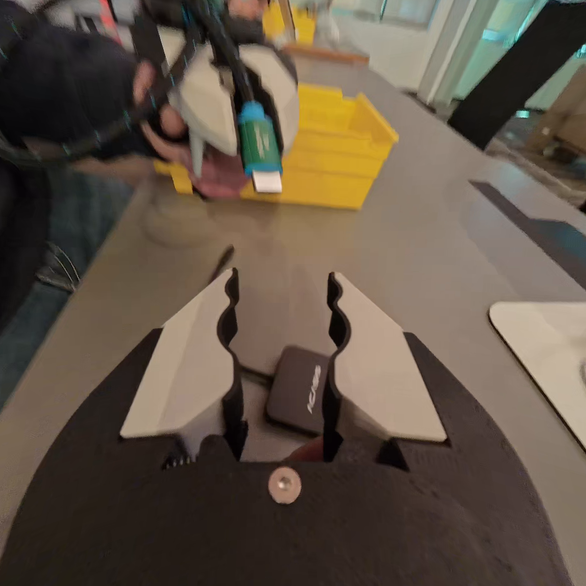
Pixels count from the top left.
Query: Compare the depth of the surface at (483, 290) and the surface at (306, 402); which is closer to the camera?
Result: The surface at (306, 402) sits closer.
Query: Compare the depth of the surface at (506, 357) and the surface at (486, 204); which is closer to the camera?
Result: The surface at (506, 357) sits closer.
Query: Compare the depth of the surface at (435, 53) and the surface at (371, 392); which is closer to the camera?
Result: The surface at (371, 392) sits closer.
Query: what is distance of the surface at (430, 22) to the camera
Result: That's 399.2 cm.
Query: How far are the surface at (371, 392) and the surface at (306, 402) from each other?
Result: Straight line: 12.9 cm.
